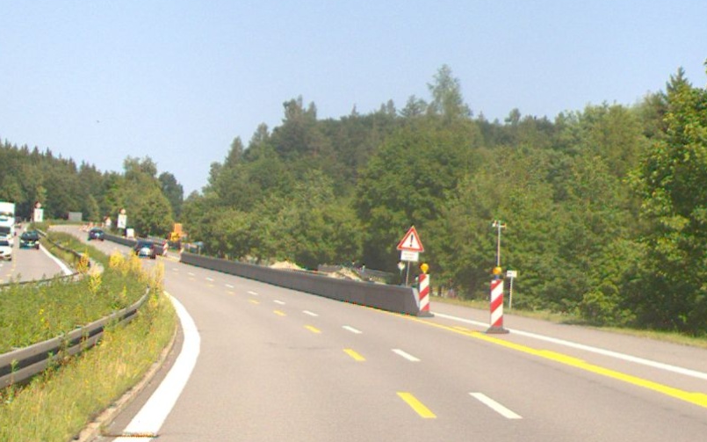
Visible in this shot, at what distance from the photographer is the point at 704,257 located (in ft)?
241

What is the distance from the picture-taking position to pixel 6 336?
24.4 meters

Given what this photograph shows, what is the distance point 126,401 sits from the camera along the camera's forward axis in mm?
27303

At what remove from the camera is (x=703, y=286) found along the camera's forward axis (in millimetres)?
78855

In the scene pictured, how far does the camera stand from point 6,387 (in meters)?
23.9
